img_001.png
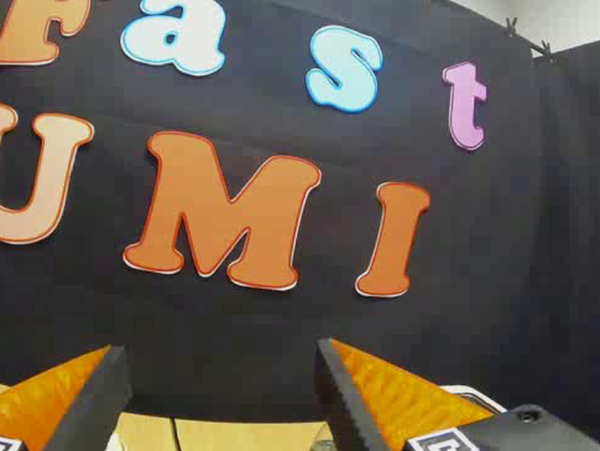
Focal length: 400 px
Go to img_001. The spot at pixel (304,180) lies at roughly 0.817 m from the camera.
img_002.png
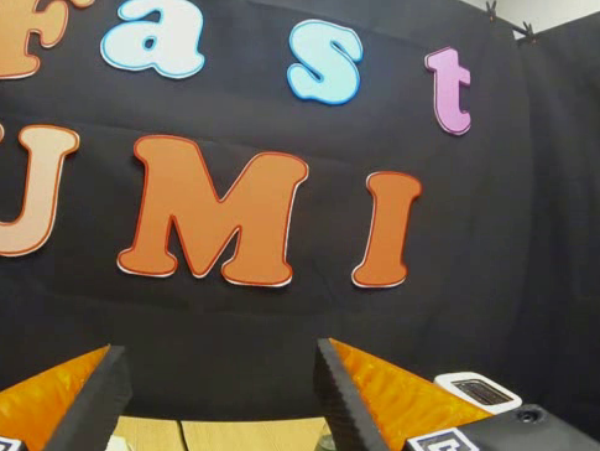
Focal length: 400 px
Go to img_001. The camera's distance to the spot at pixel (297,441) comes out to 0.727 m.
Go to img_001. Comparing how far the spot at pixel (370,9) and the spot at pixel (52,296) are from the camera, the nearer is the spot at pixel (52,296).
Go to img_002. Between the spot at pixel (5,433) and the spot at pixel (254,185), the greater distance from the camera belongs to the spot at pixel (254,185).
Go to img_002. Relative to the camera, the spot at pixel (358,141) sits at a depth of 0.880 m.
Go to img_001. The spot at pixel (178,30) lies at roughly 0.747 m from the camera.
